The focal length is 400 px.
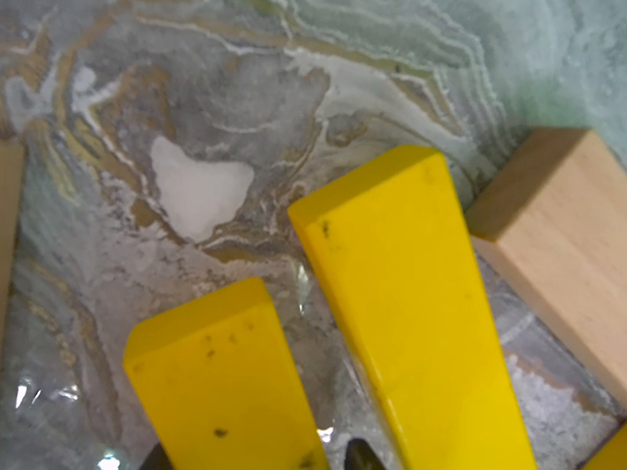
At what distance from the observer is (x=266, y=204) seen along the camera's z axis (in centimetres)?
8.6

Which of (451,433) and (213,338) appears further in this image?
(451,433)

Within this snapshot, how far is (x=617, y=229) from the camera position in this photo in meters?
0.097

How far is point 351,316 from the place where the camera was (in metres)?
0.082

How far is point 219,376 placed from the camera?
0.249ft

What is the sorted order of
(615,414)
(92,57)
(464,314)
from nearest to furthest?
(92,57) → (464,314) → (615,414)

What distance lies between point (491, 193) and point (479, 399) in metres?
0.044

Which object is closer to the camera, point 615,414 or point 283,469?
point 283,469

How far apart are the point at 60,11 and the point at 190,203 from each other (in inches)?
1.56

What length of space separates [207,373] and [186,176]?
0.037 metres

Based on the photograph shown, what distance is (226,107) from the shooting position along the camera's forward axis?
7.8 centimetres

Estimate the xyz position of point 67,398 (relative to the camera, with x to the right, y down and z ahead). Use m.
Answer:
(-0.054, 0.034, 0.082)

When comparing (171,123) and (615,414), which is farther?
(615,414)

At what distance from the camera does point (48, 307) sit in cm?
7.6

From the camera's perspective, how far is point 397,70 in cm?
8.8

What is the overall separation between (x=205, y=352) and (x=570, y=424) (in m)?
0.115

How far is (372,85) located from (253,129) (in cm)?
2.7

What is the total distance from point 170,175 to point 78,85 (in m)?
0.023

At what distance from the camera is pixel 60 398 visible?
81 mm

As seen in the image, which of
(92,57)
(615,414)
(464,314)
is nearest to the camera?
(92,57)

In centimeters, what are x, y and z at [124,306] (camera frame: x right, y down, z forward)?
(-4.1, 1.4, 8.1)

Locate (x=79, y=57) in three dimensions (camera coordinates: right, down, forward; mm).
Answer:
(-43, -31, 68)

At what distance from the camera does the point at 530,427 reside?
12.6 centimetres
